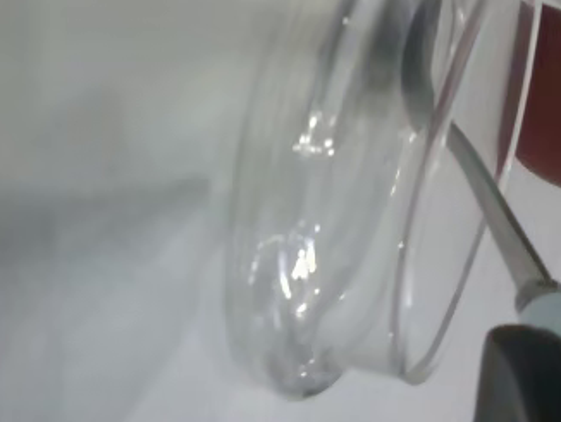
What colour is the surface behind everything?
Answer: It is whitish grey.
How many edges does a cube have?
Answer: A cube has twelve edges.
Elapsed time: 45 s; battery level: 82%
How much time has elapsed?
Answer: 45 seconds.
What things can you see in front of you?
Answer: I can see a clear see-through container, a metal utensil with a pale handle end, a dark red object and part of a black gripper on a whitish surface.
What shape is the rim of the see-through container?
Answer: Its rim is round, though it looks like a narrow oval from this angle.
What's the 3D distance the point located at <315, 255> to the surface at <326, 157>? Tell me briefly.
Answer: ~21 millimeters
